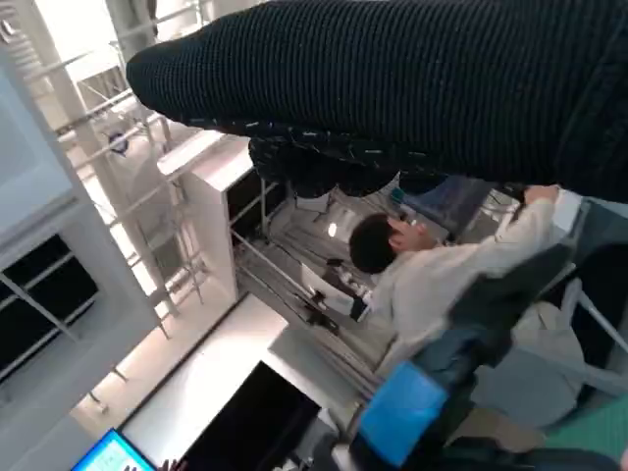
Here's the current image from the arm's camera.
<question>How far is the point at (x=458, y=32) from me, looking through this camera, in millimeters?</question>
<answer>Approx. 62mm</answer>
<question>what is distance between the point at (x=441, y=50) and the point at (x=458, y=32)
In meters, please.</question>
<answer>Approx. 0.004m</answer>
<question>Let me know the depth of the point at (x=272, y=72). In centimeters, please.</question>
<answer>Approx. 7.5cm</answer>
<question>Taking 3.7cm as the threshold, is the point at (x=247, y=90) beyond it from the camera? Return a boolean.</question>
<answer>True</answer>
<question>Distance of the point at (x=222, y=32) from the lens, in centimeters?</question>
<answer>Approx. 8.0cm</answer>
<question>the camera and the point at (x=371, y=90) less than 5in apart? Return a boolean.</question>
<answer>True</answer>
